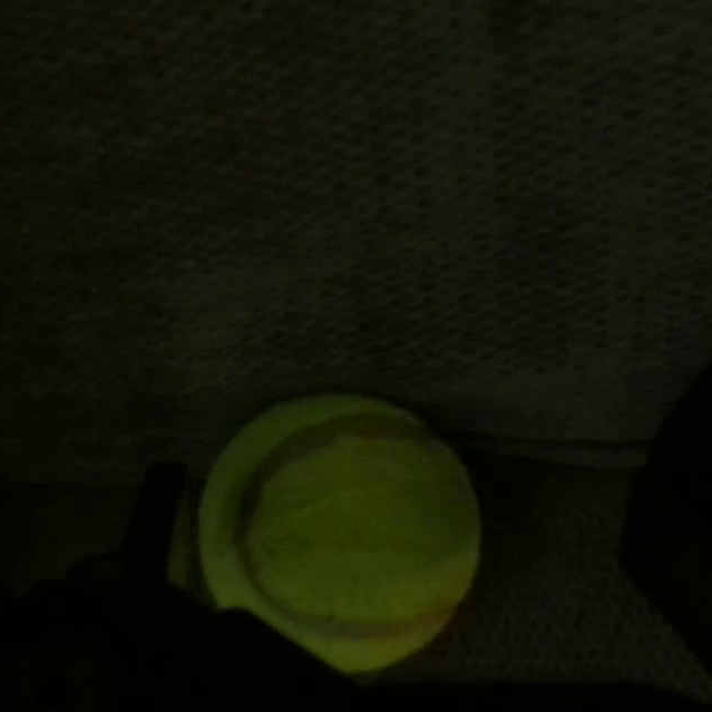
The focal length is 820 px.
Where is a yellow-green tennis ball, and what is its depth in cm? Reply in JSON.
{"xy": [340, 522], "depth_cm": 16.6}
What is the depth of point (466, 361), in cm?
17.1
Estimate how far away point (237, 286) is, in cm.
16.9
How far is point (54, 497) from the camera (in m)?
0.24
